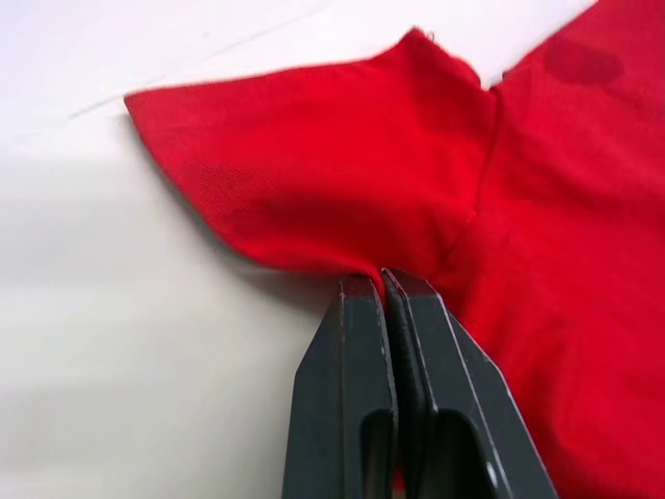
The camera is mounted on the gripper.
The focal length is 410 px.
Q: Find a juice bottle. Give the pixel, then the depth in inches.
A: juice bottle not found
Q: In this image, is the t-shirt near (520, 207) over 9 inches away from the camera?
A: nope
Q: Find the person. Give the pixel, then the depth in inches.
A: not in the image
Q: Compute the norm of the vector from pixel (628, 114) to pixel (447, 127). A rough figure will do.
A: roughly 3 inches
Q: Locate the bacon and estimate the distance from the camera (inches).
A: not in this picture
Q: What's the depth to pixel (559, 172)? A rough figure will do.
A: roughly 5 inches
